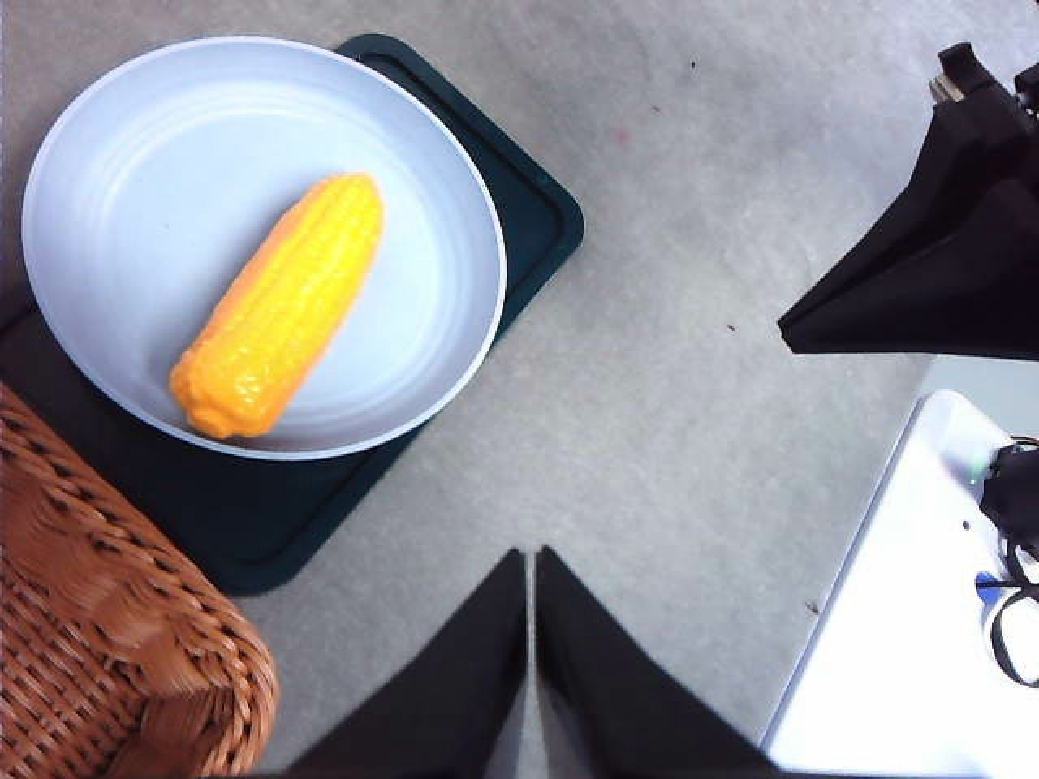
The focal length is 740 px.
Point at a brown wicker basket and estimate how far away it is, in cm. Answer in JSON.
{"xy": [135, 672], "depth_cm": 27.4}
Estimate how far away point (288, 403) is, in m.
0.311
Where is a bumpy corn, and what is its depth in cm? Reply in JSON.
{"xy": [276, 320], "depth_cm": 29.9}
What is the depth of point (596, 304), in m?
0.417
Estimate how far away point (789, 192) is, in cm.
49.7
